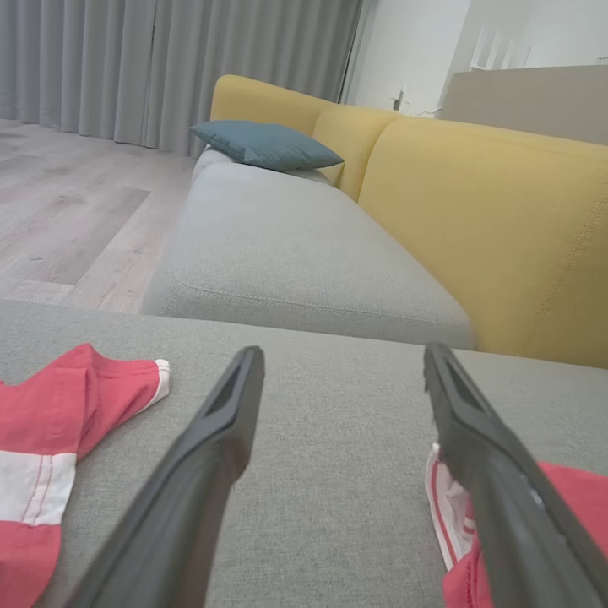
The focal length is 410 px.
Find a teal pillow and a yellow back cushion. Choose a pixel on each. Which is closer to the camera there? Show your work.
Teal pillow: at (271, 146), depth: about 159.6 cm
Yellow back cushion: at (556, 226), depth: about 66.4 cm
Compare the depths: 66.4 < 159.6
Answer: yellow back cushion
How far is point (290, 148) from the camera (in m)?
1.651
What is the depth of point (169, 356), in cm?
36.0
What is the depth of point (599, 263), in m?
0.646
